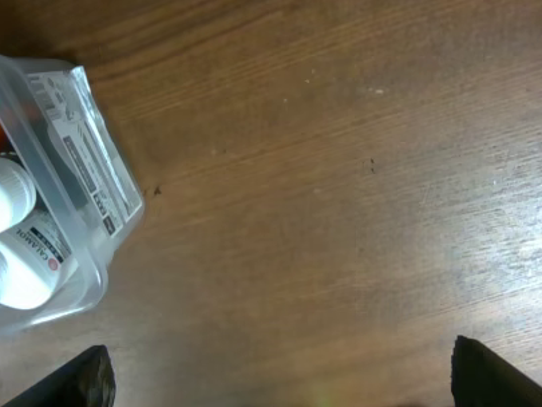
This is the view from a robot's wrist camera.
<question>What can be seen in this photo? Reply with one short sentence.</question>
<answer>A clear plastic box with a label and white-capped bottles sits on a brown wooden surface, with two dark gripper tips at the bottom.</answer>
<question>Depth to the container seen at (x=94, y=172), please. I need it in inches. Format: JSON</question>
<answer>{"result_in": 9.2}</answer>
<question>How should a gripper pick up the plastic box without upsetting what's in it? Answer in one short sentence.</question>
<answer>Grip it gently by a side wall and keep it level so the things inside don't tip or spill.</answer>
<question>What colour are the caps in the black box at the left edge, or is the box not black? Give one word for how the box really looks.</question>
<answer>Clear</answer>
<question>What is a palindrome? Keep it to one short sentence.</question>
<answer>A palindrome is a word or phrase that reads the same backwards as forwards, such as "level".</answer>
